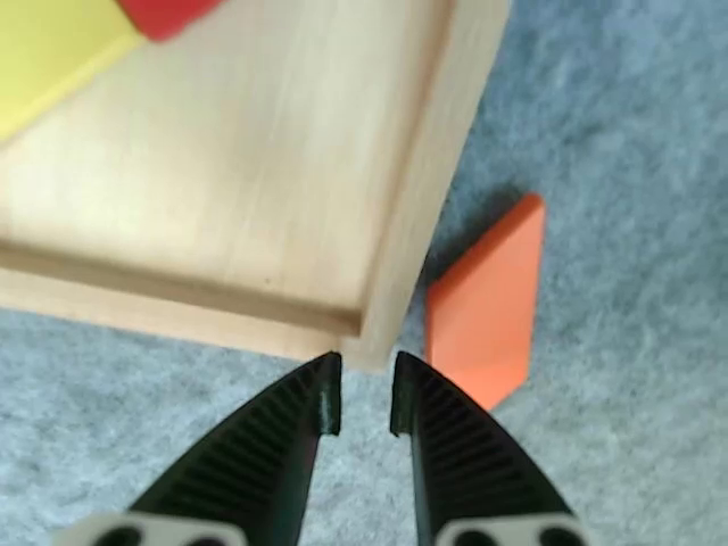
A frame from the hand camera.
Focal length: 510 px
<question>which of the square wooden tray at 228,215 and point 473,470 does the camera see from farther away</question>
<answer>the square wooden tray at 228,215</answer>
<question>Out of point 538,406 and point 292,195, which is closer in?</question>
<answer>point 292,195</answer>
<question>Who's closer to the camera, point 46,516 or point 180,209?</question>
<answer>point 180,209</answer>
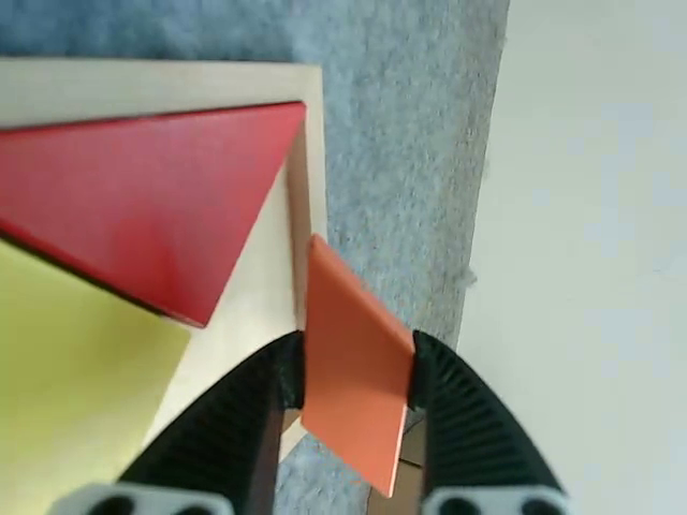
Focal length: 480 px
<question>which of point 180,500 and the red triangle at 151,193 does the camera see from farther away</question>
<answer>the red triangle at 151,193</answer>
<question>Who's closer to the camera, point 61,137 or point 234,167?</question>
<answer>point 61,137</answer>
